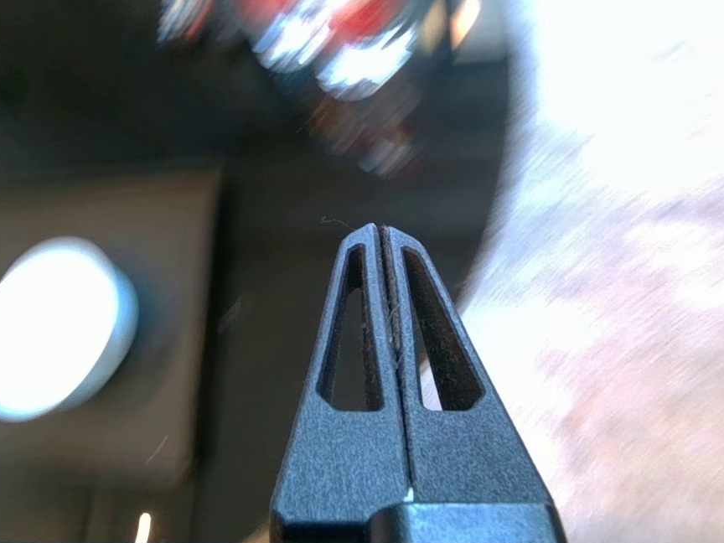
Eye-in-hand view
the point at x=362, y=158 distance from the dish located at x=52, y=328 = 11.7 inches
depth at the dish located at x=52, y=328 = 17.6 inches
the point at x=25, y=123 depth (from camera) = 21.7 inches
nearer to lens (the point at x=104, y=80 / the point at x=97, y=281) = the point at x=97, y=281
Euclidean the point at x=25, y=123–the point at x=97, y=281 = 9.6 inches
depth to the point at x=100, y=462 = 16.1 inches
